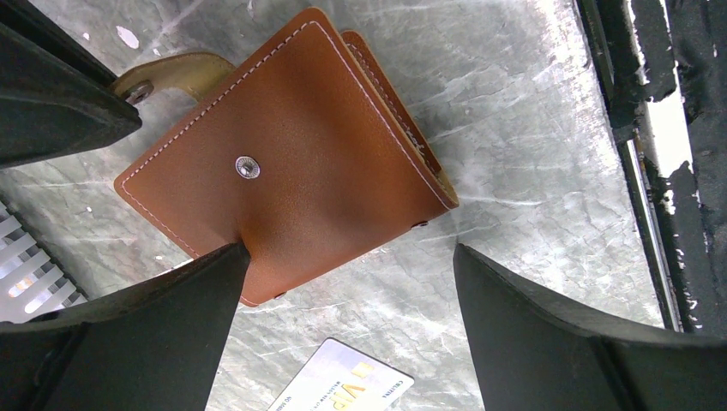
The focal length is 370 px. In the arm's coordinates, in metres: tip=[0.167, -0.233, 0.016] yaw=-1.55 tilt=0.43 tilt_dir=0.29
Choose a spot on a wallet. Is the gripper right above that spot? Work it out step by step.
Wallet: pixel (294, 170)
Where the gripper would land: (347, 251)
Gap right in the image ~ -0.016 m
Gap up in the image ~ 0.037 m
Image right, in the arm's axes = (cos(yaw), sin(yaw)) = (cos(-1.55), sin(-1.55)) = (0.021, -1.000)
Image up, in the arm's axes = (-sin(yaw), cos(yaw)) = (1.000, 0.021)
Move = gap right * image right + gap up * image up = -0.016 * (0.021, -1.000) + 0.037 * (1.000, 0.021) = (0.037, 0.017) m
New position = tip + move = (0.167, -0.233) + (0.037, 0.017) = (0.204, -0.216) m
Distance to move = sqrt(0.037**2 + 0.017**2) = 0.041 m
Lined up (within 0.02 m)? 0.041 >= 0.02, so no
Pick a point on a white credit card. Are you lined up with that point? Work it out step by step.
White credit card: pixel (344, 381)
Where the gripper would land: (347, 251)
Gap right in the image ~ -0.004 m
Gap up in the image ~ -0.094 m
Image right, in the arm's axes = (cos(yaw), sin(yaw)) = (cos(-1.55), sin(-1.55)) = (0.021, -1.000)
Image up, in the arm's axes = (-sin(yaw), cos(yaw)) = (1.000, 0.021)
Move = gap right * image right + gap up * image up = -0.004 * (0.021, -1.000) + (-0.094) * (1.000, 0.021) = (-0.094, 0.002) m
New position = tip + move = (0.167, -0.233) + (-0.094, 0.002) = (0.073, -0.231) m
Distance to move = sqrt((-0.094)**2 + 0.002**2) = 0.094 m
Lined up (within 0.02 m)? 0.094 >= 0.02, so no
